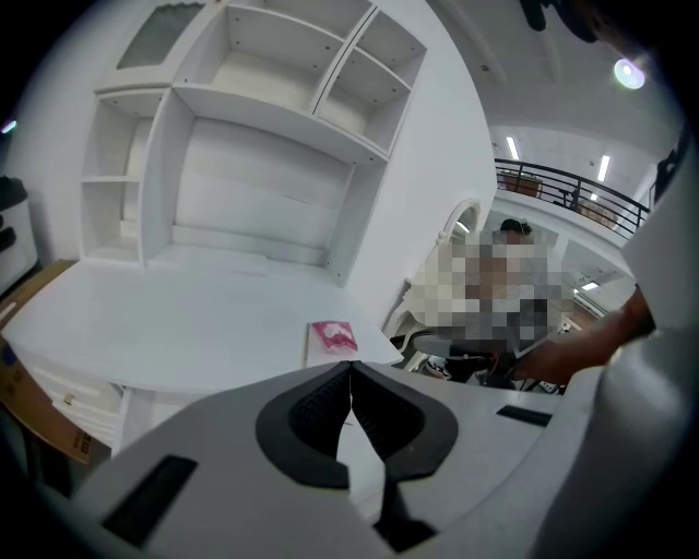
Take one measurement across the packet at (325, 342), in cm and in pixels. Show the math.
True span ≈ 10.7 cm
Endpoints: (306, 345), (355, 338)
Span in pixels = sqrt((355 - 306)^2 + (345 - 338)^2) = 49 px
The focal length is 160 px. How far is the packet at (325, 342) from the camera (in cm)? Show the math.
Depth = focal length * true span / span in pixels = 160 * 10.7 / 49 = 34.9 cm
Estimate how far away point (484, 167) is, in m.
1.115
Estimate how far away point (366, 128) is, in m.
0.582
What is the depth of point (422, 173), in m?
0.856
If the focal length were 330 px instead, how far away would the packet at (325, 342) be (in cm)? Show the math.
Depth = focal length * true span / span in pixels = 330 * 10.7 / 49 = 72.1 cm
